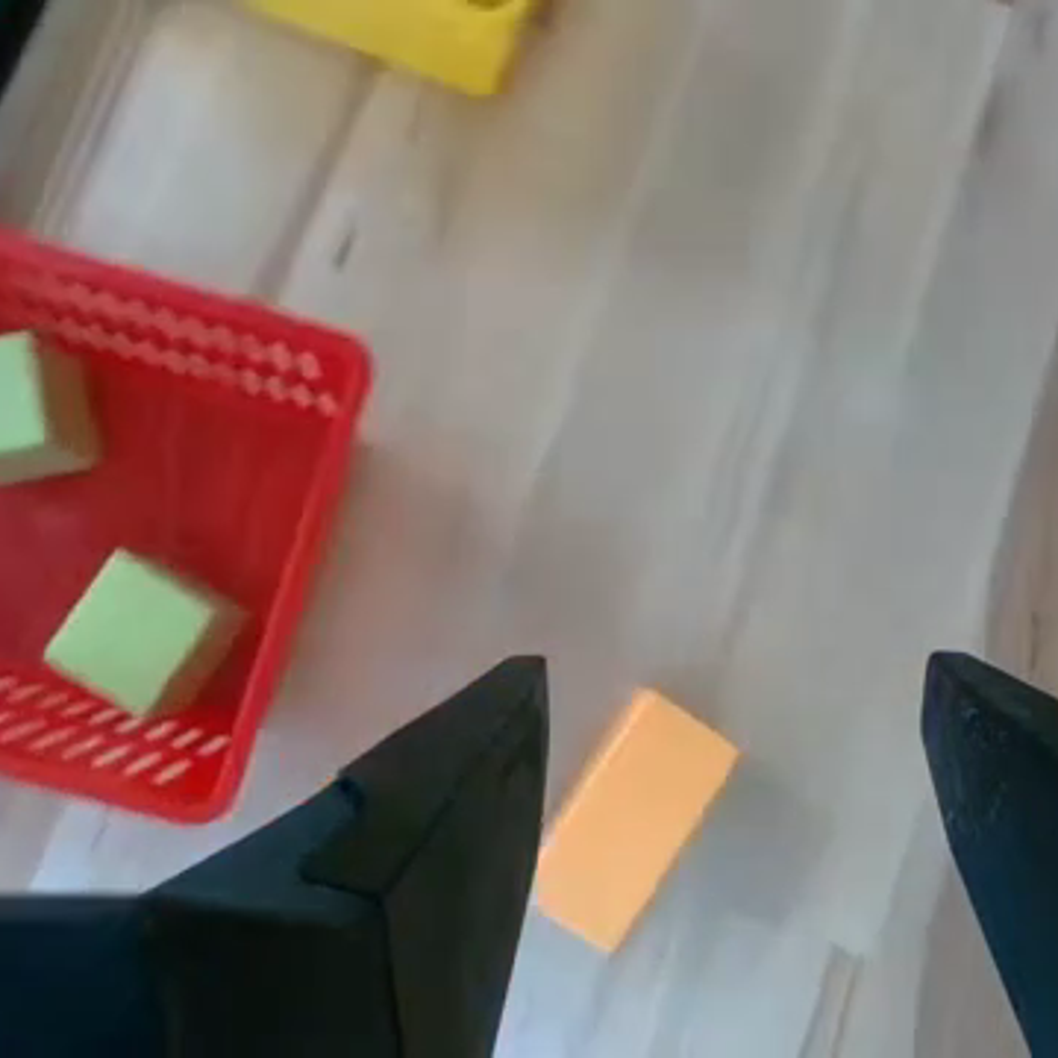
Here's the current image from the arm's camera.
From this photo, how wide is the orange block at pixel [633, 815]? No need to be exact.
Roughly 0.03 m.
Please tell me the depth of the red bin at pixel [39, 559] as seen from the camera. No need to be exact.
Somewhere near 0.26 m.
